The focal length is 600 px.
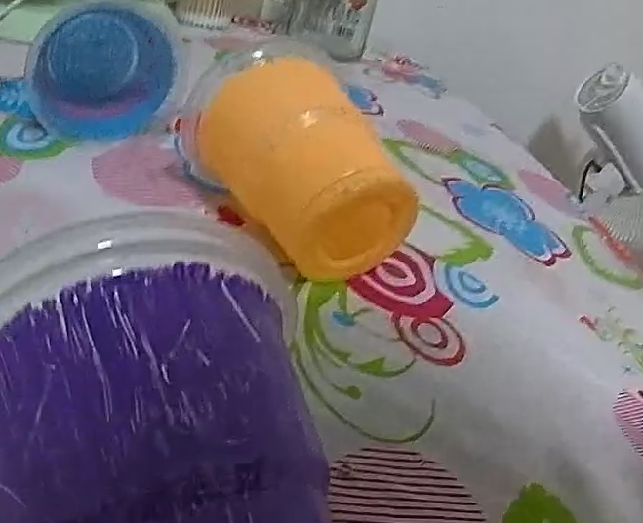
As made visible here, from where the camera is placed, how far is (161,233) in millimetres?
98

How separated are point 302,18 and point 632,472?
17.78 inches

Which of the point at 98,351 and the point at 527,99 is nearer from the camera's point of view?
the point at 98,351

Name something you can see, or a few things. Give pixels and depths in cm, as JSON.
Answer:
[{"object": "blue cup", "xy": [106, 69], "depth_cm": 30.4}, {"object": "orange cup", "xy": [301, 172], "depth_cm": 20.7}, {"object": "purple cup", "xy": [155, 503], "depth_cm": 7.4}]

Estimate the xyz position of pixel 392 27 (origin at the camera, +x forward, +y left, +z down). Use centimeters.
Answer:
(69.4, -10.0, -28.4)

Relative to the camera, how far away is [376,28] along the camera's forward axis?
2.258 feet

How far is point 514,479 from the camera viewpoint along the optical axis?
17.9 cm

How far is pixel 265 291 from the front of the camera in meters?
0.111

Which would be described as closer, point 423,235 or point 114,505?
point 114,505

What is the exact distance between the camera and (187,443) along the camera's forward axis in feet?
0.259

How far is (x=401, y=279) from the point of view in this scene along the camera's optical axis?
0.821 feet

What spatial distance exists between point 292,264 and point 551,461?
4.73 inches

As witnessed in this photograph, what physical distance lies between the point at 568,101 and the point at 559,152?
0.087 m

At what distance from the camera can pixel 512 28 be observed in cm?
75.1

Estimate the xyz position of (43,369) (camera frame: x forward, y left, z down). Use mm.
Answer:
(82, 41, 16)

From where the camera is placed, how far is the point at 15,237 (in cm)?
20.1

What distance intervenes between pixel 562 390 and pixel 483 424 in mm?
54

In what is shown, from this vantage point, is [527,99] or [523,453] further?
[527,99]
